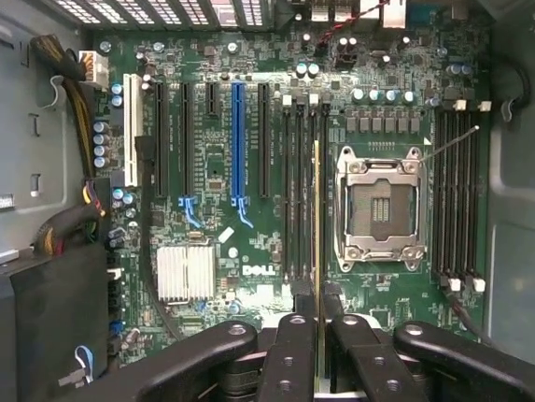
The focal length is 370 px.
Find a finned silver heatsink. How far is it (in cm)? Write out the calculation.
Pixel: (185, 266)
Edges: (157, 273), (214, 273)
Size in the image = 214 - 157 = 57 px
Actual size ≈ 4.5 cm
Depth = focal length × actual size / size in the image = 370 × 4.5 / 57 = 29.2 cm
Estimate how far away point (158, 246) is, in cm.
29.9
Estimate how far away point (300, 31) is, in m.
0.296
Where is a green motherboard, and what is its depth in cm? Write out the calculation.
Pixel: (252, 123)
Edges: (155, 172), (487, 170)
Size in the image = √((487 - 155)² + (172 - 170)²) = 332 px
Actual size ≈ 27.0 cm
Depth = focal length × actual size / size in the image = 370 × 27.0 / 332 = 30.1 cm
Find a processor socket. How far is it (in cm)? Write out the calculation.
Pixel: (380, 195)
Edges: (380, 159), (380, 261)
Size in the image = 261 - 159 = 102 px
Actual size ≈ 8.3 cm
Depth = focal length × actual size / size in the image = 370 × 8.3 / 102 = 30.1 cm
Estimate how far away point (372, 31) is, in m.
0.294
